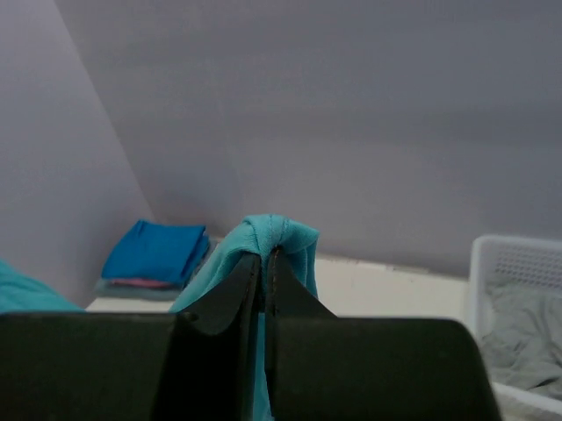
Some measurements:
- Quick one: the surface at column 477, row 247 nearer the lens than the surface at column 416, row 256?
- Yes.
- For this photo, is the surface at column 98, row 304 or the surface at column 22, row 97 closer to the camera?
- The surface at column 22, row 97.
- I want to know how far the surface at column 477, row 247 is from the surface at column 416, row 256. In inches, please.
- 5.9 inches.
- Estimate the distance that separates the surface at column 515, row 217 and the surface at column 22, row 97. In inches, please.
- 42.3 inches.
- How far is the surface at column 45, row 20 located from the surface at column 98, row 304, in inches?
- 27.6 inches.
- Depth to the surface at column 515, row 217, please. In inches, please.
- 26.1 inches.
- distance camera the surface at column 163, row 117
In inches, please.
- 34.5 inches.
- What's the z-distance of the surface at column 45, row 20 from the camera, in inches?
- 31.0 inches.
